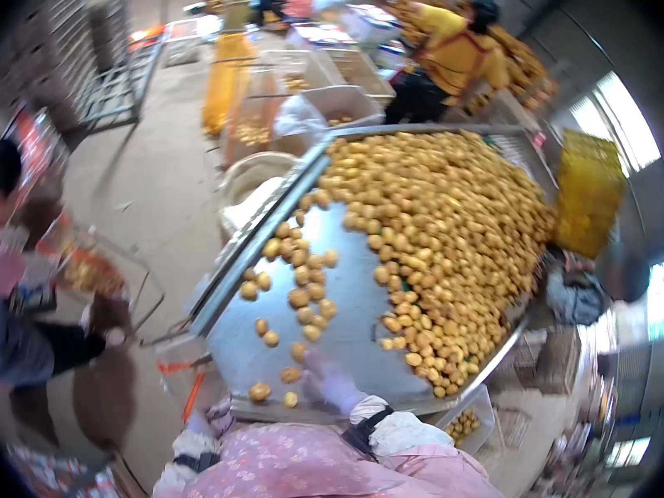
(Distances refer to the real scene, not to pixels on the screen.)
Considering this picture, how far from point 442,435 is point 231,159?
1.39 m

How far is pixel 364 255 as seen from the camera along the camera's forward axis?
0.78 metres

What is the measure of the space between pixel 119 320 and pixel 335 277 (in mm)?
1152

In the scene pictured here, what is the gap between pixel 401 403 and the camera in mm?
687

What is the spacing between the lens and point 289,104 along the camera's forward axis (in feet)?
3.34

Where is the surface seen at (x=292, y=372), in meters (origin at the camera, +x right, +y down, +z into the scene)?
(-0.098, 0.306, 0.577)

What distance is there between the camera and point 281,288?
25.96 inches

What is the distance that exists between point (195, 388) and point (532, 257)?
58.73 inches

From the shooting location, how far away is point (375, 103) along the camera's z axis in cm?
131.3

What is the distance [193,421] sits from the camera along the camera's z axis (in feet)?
1.34

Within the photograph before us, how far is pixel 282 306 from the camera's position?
25.23 inches

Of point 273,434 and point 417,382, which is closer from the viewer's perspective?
point 273,434

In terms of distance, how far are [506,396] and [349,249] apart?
2256mm

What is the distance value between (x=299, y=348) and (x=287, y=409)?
165mm

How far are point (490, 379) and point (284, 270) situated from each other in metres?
2.09

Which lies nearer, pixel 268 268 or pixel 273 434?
pixel 273 434

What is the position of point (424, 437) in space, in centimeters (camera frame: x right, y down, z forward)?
(16.1, 32.8, 33.1)

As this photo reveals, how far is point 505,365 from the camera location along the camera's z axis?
63.26 inches

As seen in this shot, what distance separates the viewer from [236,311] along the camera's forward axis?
23.72 inches

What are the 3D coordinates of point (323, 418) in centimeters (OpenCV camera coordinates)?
(-2.1, 41.8, 53.0)
